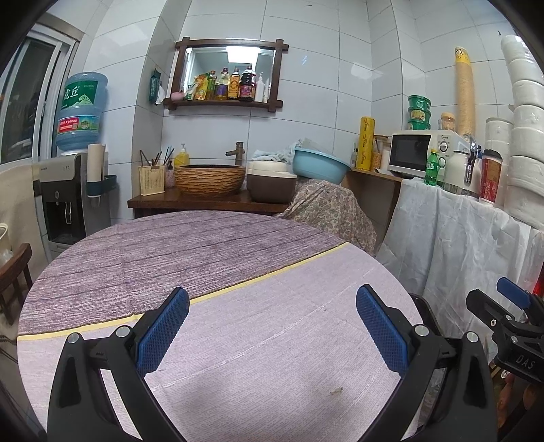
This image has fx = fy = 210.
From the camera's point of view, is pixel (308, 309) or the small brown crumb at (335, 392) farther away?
Pixel (308, 309).
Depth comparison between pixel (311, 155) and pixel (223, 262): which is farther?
Pixel (311, 155).
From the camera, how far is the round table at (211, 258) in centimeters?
41.4 cm.
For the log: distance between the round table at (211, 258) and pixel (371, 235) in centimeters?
97.4 cm.
